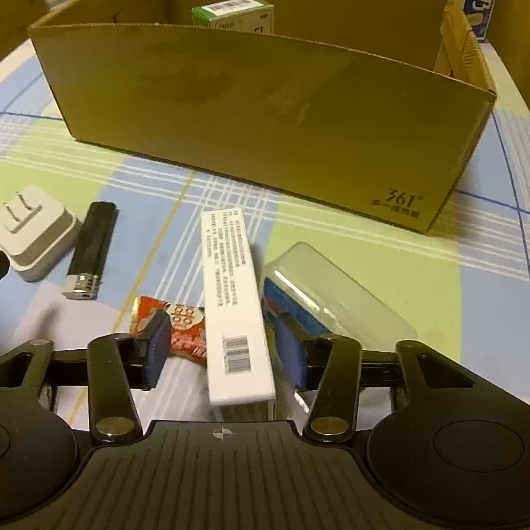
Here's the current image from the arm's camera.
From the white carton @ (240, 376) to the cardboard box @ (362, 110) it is 158 millimeters.
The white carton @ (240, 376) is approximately 26 millimeters in width.
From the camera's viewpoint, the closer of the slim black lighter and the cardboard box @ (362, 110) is the cardboard box.
